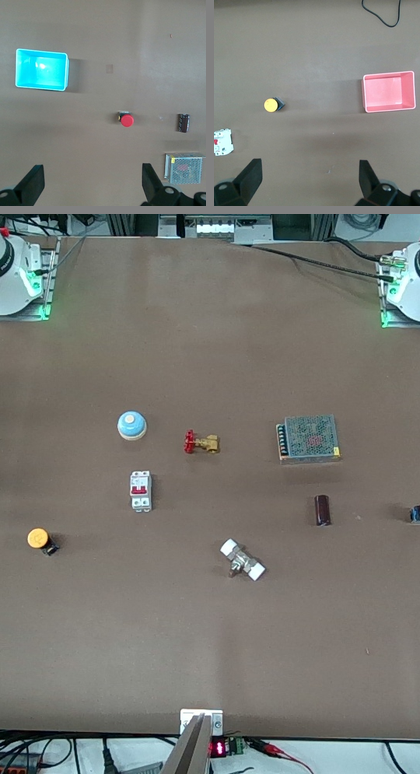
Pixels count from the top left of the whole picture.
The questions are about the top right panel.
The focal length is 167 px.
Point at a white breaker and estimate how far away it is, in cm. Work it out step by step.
Location: (219, 143)
Endpoints: (218, 131), (221, 155)
Span in the image = sqrt((221 - 218)^2 + (155 - 131)^2) = 24 px
Actual span ≈ 7.8 cm
Distance = focal length * actual span / span in the image = 167 * 7.8 / 24 = 54.3 cm
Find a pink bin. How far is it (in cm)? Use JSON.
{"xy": [389, 91], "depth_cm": 54.2}
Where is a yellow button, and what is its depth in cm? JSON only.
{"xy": [273, 105], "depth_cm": 47.0}
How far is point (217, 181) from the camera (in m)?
0.585
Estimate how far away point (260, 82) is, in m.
0.555
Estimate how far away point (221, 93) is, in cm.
56.2
